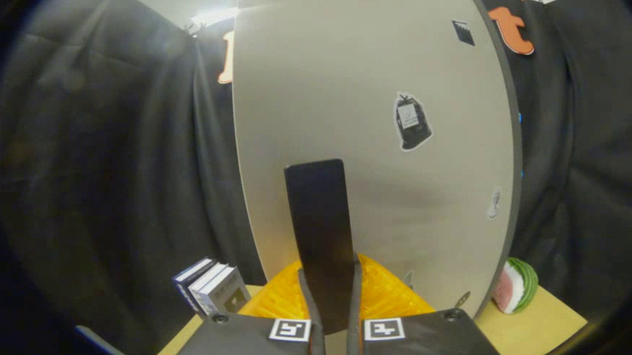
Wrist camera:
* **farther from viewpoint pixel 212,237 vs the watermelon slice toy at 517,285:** Pixel 212,237
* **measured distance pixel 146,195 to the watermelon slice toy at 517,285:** 108.6 cm
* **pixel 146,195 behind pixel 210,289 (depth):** 17.3 cm
